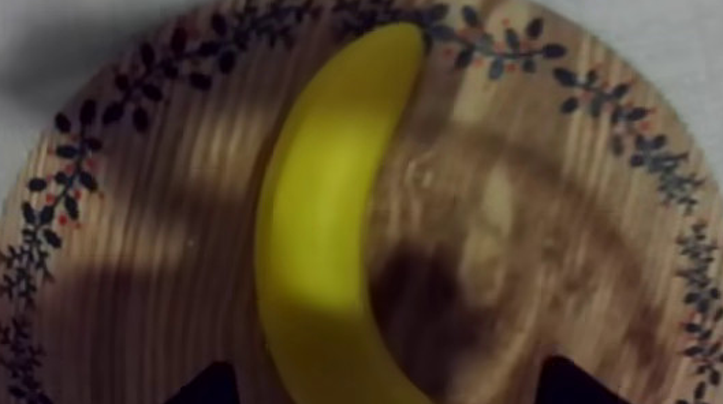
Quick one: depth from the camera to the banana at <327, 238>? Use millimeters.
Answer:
About 157mm
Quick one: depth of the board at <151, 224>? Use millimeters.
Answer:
About 170mm
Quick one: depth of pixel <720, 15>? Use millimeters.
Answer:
About 193mm
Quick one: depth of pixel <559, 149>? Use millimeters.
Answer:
About 180mm
